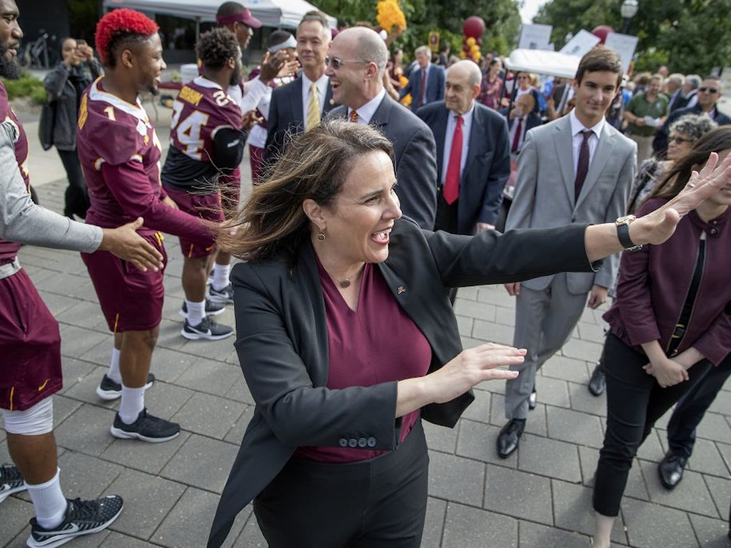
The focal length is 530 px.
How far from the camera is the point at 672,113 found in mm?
9481

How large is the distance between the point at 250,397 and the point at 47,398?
1489 millimetres

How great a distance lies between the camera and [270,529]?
5.65 feet

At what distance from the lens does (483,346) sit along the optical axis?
1.42 m

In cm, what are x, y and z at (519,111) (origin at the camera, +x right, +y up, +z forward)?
(270, 286, 940)

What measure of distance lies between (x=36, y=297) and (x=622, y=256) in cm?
273

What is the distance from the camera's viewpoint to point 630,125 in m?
11.9

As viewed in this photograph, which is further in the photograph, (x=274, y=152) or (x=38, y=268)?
(x=38, y=268)

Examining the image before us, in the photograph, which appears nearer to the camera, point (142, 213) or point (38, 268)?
point (142, 213)

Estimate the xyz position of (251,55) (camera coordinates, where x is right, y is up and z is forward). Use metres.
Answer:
(-5.80, 11.16, 27.17)

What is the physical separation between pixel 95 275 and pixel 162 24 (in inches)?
987

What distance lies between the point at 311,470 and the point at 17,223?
4.48 feet

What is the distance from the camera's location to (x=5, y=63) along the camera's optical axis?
6.60 ft

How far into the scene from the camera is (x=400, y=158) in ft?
9.72

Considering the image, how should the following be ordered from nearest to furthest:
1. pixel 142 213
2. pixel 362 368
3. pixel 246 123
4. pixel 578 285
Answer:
pixel 362 368, pixel 142 213, pixel 578 285, pixel 246 123

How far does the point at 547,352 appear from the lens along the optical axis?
349cm

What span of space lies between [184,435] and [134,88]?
1.99 m

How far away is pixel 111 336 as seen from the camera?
164 inches

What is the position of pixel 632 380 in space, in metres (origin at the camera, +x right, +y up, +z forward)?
(1.29, -0.52, 2.62)

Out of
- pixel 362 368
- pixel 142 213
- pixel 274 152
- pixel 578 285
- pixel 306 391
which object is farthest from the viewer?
pixel 274 152

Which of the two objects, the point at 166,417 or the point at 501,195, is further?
the point at 501,195

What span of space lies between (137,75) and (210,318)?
89.8 inches

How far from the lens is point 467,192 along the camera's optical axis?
4359 mm
